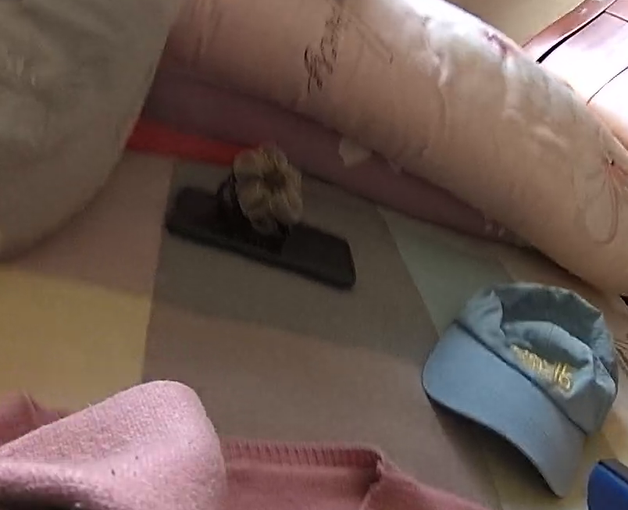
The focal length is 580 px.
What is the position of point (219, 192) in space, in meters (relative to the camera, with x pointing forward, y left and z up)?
(0.477, 0.079, 0.052)

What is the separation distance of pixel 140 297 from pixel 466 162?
0.390 m

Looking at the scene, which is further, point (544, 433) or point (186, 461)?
point (544, 433)

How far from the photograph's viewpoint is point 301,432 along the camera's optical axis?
1.071 ft

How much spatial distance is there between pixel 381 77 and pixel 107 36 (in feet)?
0.917

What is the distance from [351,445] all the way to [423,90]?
1.269 ft

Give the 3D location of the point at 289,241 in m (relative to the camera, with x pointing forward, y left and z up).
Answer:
(0.483, 0.021, 0.011)

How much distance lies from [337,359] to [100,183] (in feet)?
0.674

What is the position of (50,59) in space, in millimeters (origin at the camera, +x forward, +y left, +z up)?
(338, 174, 130)

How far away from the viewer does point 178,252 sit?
1.373ft

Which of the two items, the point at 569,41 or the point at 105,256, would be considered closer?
the point at 105,256

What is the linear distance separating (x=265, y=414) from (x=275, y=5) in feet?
1.212

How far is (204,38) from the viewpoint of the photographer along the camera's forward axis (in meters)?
0.490

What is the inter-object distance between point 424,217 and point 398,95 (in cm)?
16.6

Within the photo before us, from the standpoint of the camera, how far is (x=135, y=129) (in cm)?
51.0

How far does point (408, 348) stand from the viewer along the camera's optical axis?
1.479ft

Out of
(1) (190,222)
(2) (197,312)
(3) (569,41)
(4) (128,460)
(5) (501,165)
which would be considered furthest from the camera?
(3) (569,41)

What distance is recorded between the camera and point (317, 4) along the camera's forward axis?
53.1 centimetres

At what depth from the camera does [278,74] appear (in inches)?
20.57

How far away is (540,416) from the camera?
39.1 centimetres

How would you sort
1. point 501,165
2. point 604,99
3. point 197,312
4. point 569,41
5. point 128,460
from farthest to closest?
1. point 569,41
2. point 604,99
3. point 501,165
4. point 197,312
5. point 128,460

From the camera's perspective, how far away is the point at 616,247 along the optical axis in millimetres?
699

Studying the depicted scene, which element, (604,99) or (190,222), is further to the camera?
(604,99)
